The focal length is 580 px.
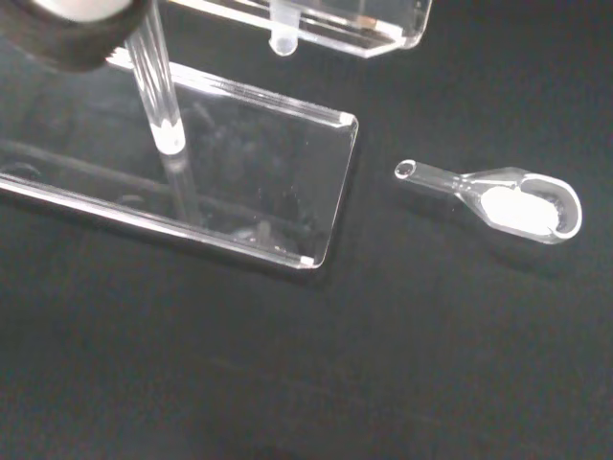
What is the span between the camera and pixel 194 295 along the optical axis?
0.306 m

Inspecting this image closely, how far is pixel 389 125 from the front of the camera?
352 millimetres

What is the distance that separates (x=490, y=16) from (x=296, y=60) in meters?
0.134

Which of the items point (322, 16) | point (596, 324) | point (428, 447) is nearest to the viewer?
point (322, 16)

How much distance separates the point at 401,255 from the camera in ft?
1.069

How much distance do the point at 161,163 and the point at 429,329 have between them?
17.3 cm

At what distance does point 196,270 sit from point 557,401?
202 mm

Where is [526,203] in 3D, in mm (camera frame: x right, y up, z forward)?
(125, 16, 338)

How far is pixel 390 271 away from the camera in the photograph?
32.2 centimetres

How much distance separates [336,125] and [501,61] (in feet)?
0.388

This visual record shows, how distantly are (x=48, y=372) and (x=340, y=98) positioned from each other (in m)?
0.219

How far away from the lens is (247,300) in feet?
1.011

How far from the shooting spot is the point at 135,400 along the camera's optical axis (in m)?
0.286

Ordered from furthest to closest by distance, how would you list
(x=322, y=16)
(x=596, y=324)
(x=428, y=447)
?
(x=596, y=324), (x=428, y=447), (x=322, y=16)

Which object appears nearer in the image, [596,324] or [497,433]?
[497,433]

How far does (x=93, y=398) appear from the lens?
0.933 ft

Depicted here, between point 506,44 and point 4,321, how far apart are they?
0.334 meters

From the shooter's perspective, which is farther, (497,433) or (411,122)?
(411,122)

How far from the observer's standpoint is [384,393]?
0.301 metres

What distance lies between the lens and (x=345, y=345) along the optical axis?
1.005 feet

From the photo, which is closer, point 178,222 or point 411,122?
point 178,222

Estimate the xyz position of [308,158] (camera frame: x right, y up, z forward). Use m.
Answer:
(0.000, 0.042, 0.337)

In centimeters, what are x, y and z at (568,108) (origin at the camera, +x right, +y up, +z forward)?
(16.2, 7.7, 36.9)
